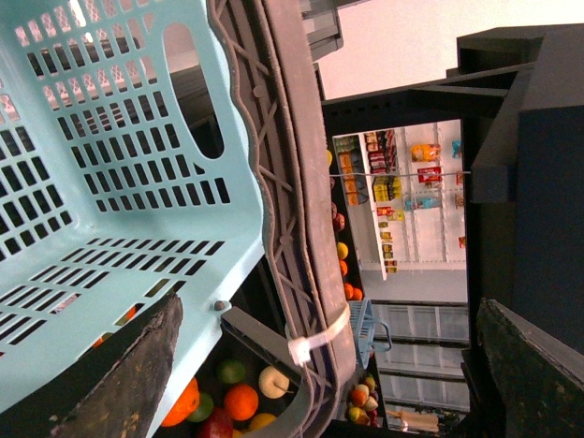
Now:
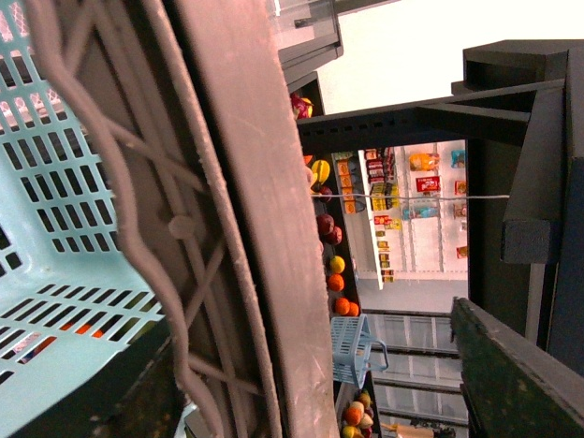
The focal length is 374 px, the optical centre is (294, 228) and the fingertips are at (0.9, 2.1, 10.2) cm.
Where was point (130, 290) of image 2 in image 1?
[164, 239]
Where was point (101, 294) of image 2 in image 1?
[140, 243]
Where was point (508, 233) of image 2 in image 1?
[477, 177]
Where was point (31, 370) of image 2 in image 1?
[91, 296]
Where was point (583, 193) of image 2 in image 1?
[529, 138]
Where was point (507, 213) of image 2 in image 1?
[477, 161]
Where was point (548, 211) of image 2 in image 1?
[508, 158]
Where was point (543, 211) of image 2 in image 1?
[504, 159]
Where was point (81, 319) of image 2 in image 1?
[128, 259]
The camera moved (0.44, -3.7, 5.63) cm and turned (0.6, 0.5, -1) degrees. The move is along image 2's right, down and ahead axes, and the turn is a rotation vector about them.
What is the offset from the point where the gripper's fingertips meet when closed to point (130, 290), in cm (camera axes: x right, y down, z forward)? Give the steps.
Match in image 1: (164, 239)
Lens distortion: small
Without the rotation = (164, 239) rotated by (-0.6, -0.5, 1) degrees = (160, 241)
Disparity in y = 241 - 290 = -49 px
Pixels from centre = 241 - 228 = 13 px
Depth = (focal length × move down - pixels from centre × move ahead) / disparity = (374 × (-3.7) - 13 × 5.63) / (-49) = (-1383.8 - 73.19) / (-49) = -1456.99 / (-49) = 29.7 cm
Right of the camera ≈ -13.1 cm
Down from the camera ≈ 5.0 cm
Offset = (right, down, depth) - fingertips = (-13.1, 5.0, 29.7) - (0.9, 2.1, 10.2) = (-14.0, 2.9, 19.5) cm
Between the fingers? no
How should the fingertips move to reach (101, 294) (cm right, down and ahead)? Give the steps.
Match in image 1: (140, 243)
Lens distortion: small
Without the rotation = (140, 243) rotated by (-0.6, -0.5, 1) degrees = (136, 244)
Disparity in y = 244 - 294 = -50 px
Pixels from centre = 244 - 228 = 16 px
Depth = (focal length × move down - pixels from centre × move ahead) / disparity = (374 × (-3.7) - 16 × 5.63) / (-50) = (-1383.8 - 90.08) / (-50) = -1473.88 / (-50) = 29.5 cm
Right of the camera ≈ -15.4 cm
Down from the camera ≈ 5.3 cm
Offset = (right, down, depth) - fingertips = (-15.4, 5.3, 29.5) - (0.9, 2.1, 10.2) = (-16.3, 3.2, 19.3) cm
Between the fingers? no
